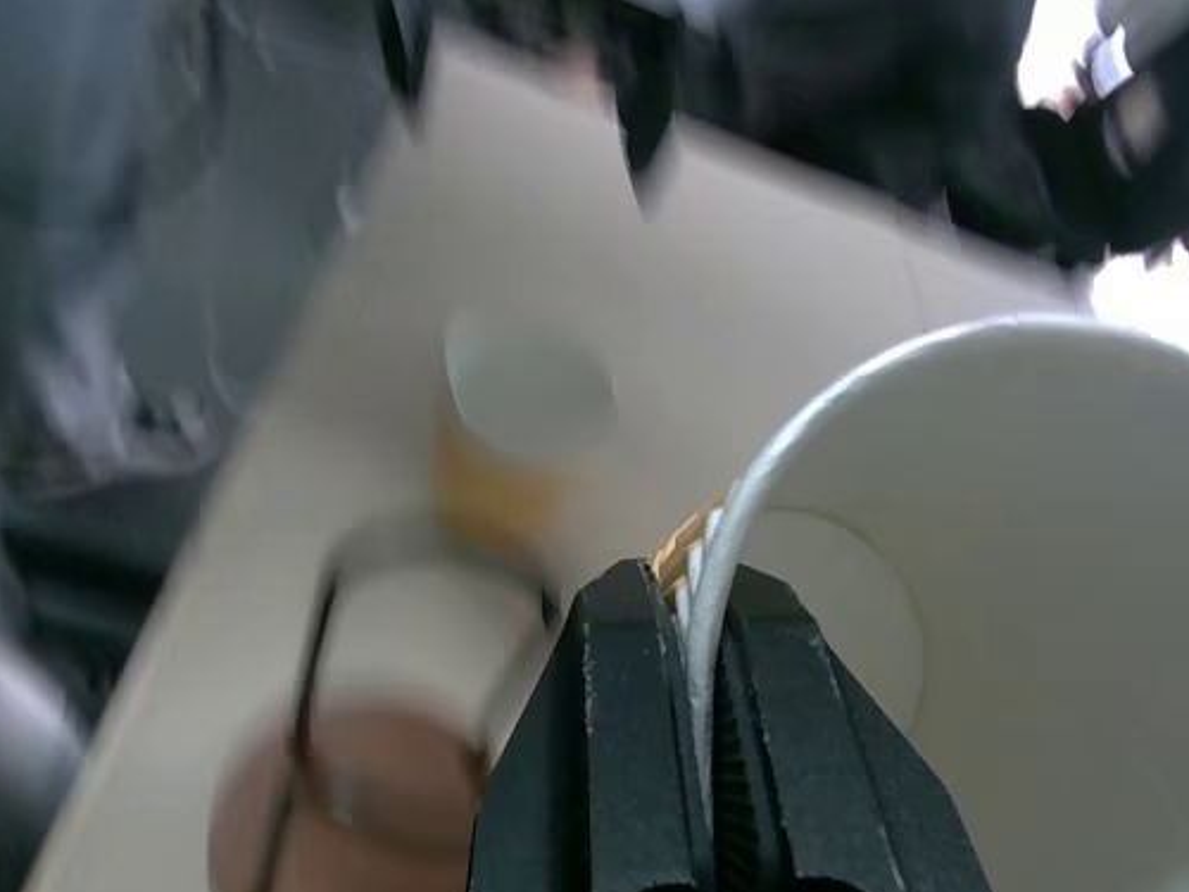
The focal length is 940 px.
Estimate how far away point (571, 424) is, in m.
0.37
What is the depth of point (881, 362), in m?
0.08
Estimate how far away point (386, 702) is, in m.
0.35
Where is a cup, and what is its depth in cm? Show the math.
Position in the image: (529, 405)
Edge pixels: (437, 424), (603, 439)
Size in pixels = sqrt((603 - 437)^2 + (439 - 424)^2) = 167 px
Real size ≈ 6.5 cm
Depth = focal length * real size / size in pixels = 940 * 6.5 / 167 = 36.6 cm
